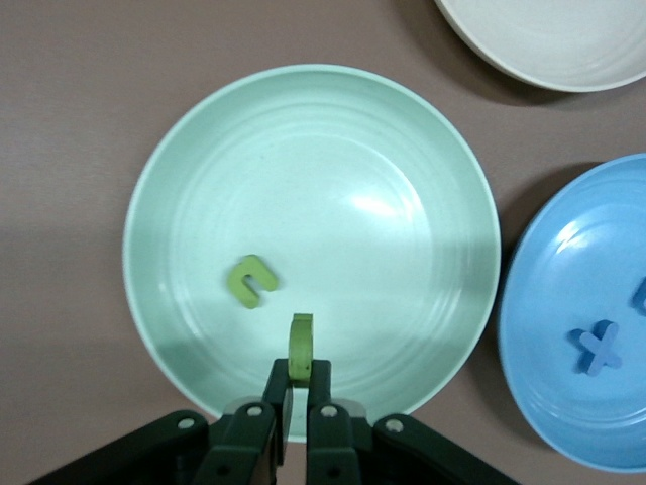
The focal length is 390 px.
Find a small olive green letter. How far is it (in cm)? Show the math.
Position in the image: (301, 347)
Opposite edges: (298, 387), (302, 313)
Span in pixels = sqrt((302 - 298)^2 + (387 - 313)^2) = 74 px
Actual span ≈ 2.8 cm
Distance from the camera = focal length * actual span / span in pixels = 390 * 2.8 / 74 = 14.8 cm
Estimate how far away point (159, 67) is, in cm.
21.1
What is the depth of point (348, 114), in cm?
21.8
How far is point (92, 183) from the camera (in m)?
0.21
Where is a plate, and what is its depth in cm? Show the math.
Position in the image: (333, 171)
Opposite edges: (124, 234), (500, 249)
Span in pixels = sqrt((500 - 124)^2 + (249 - 234)^2) = 376 px
Actual span ≈ 19.7 cm
Distance from the camera = focal length * actual span / span in pixels = 390 * 19.7 / 376 = 20.4 cm
